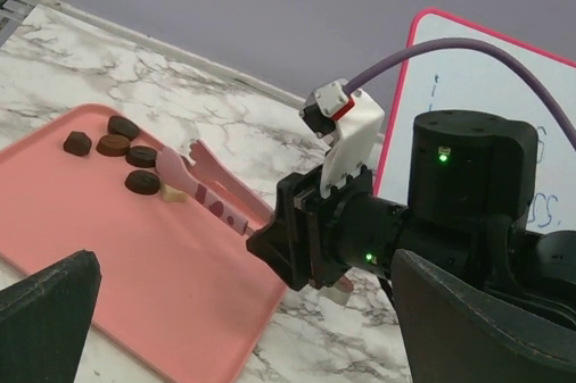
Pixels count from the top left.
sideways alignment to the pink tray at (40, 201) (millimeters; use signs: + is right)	-208
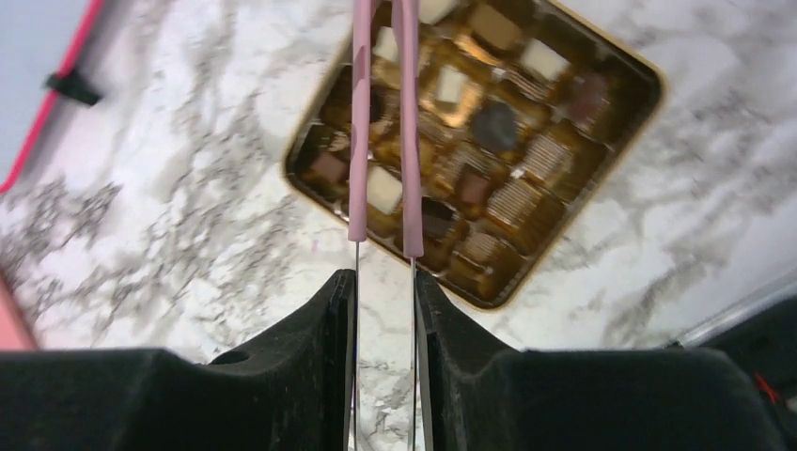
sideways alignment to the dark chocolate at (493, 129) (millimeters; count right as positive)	+69
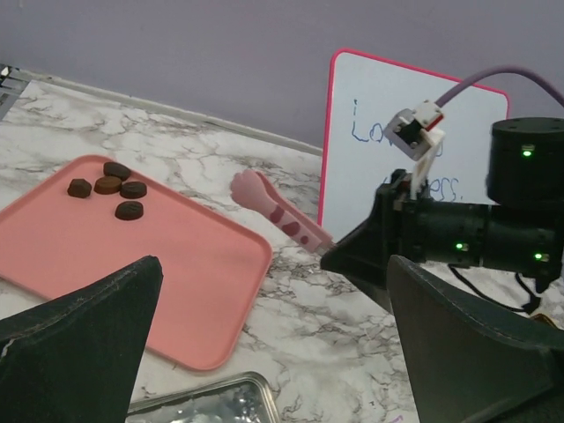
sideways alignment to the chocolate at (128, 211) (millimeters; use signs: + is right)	-205
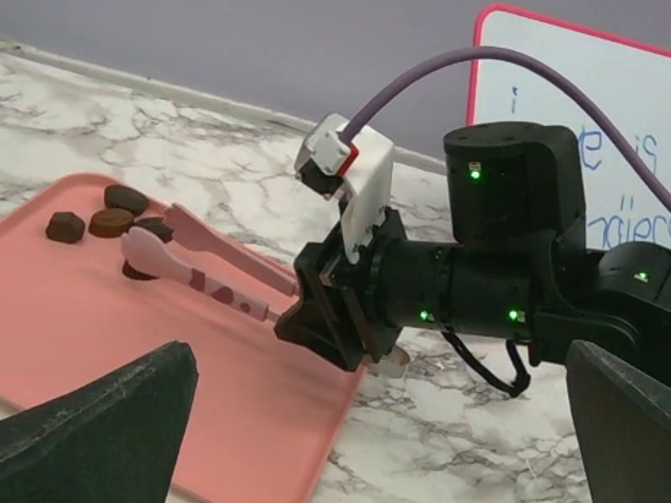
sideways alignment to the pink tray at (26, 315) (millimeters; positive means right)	-267
